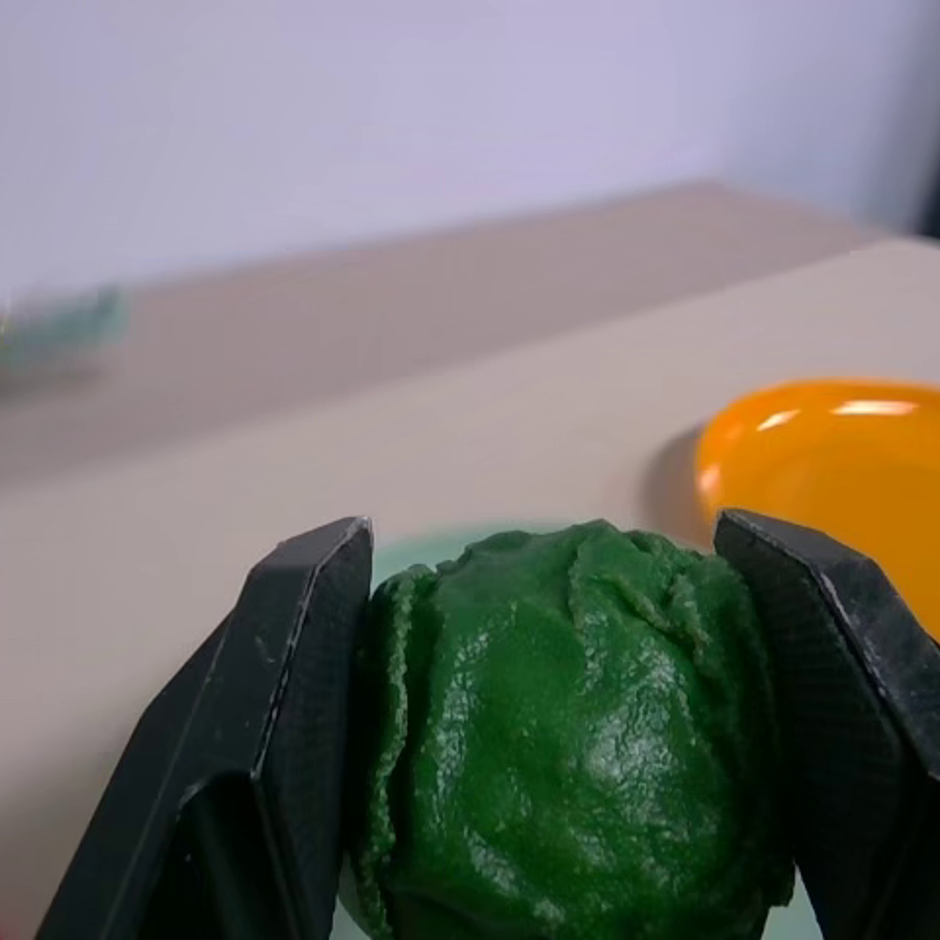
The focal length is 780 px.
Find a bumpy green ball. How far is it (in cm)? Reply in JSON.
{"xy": [566, 768], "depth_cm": 6.8}
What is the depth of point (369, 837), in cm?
7.0
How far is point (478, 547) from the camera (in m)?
0.096
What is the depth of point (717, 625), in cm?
8.1
